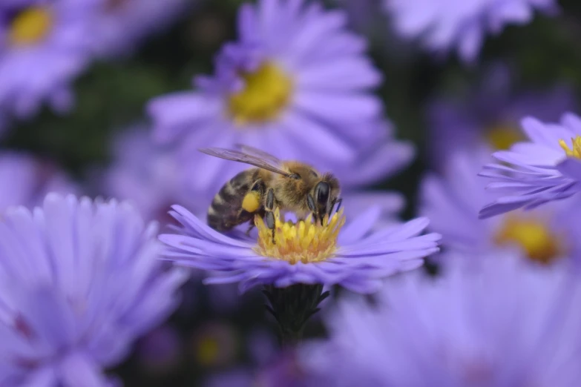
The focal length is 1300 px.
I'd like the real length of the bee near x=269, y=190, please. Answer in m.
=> Roughly 0.013 metres at its longest.
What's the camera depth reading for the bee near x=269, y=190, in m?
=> Somewhere near 0.137 metres.
